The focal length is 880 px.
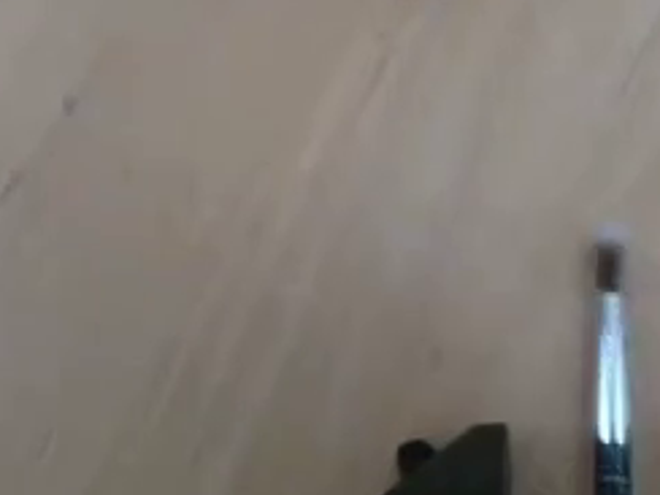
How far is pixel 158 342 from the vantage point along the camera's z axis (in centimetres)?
8.8

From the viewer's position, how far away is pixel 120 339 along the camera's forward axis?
0.088m

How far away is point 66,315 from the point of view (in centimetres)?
8.9

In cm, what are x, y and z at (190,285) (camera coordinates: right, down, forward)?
(-1.3, 0.4, 8.8)

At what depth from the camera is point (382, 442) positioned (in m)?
0.086

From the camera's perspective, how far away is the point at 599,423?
0.085 m

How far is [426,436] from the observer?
86 millimetres

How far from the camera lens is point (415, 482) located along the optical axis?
0.228 ft

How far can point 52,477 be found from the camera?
0.286ft

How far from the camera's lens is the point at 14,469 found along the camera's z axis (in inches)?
3.45
